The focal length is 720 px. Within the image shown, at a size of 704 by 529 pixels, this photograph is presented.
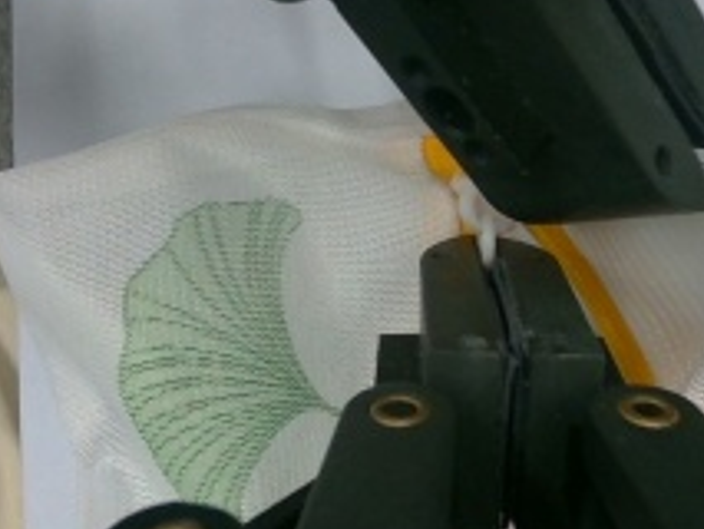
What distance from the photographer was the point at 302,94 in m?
0.155

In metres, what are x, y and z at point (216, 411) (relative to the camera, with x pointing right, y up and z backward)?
(-0.025, -0.027, -0.136)

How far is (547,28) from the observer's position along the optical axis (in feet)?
0.215

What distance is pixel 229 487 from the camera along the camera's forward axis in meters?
0.132

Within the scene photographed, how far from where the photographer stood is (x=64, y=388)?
0.476 feet

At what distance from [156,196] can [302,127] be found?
0.033 metres

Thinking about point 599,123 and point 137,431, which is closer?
point 599,123

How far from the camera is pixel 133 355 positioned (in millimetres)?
144

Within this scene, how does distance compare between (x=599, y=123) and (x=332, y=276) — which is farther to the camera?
(x=332, y=276)

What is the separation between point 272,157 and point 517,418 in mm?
93

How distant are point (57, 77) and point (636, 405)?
15.3cm

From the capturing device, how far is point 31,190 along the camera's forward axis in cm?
15.8

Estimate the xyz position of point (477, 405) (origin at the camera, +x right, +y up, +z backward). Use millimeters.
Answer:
(12, -14, -70)

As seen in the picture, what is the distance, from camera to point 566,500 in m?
0.069

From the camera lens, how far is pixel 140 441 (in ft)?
0.454

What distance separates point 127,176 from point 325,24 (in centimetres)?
5.4

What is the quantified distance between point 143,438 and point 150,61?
84 mm

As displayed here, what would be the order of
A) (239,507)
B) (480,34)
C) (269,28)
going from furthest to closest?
(269,28)
(239,507)
(480,34)

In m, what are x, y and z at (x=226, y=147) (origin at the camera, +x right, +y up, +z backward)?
(-0.026, 0.024, -0.152)

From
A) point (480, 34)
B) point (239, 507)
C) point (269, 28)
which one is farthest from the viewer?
point (269, 28)

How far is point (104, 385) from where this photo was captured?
0.143 m

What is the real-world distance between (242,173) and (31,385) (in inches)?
2.30

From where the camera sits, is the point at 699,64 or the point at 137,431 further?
the point at 137,431
